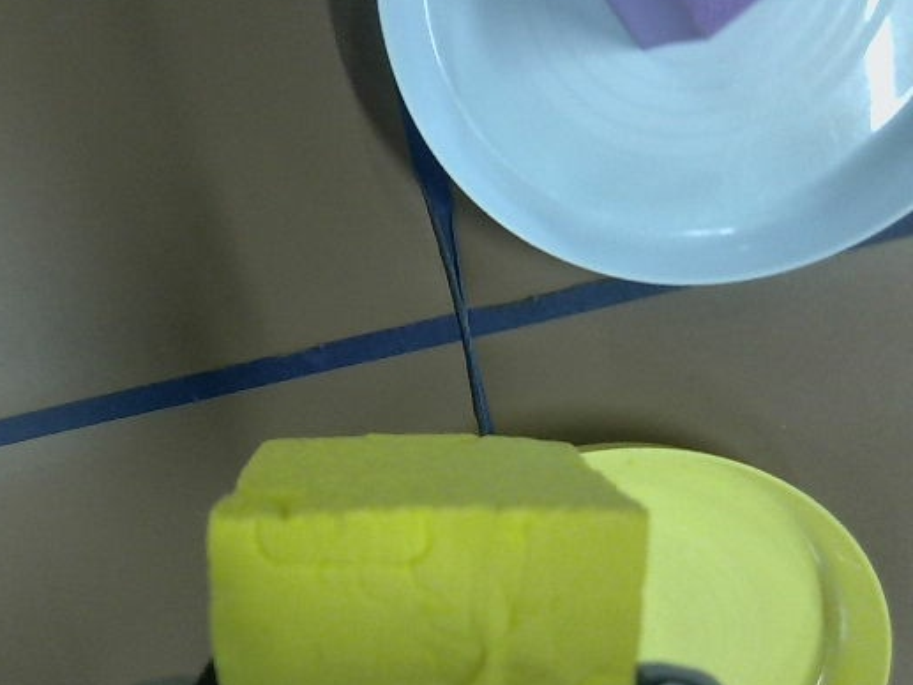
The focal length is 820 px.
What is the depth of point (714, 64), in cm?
25.0
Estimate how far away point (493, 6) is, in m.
0.247
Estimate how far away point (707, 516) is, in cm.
28.9
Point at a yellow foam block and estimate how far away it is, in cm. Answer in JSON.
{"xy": [431, 592], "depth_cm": 11.2}
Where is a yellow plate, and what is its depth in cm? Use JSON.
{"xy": [765, 599], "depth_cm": 29.9}
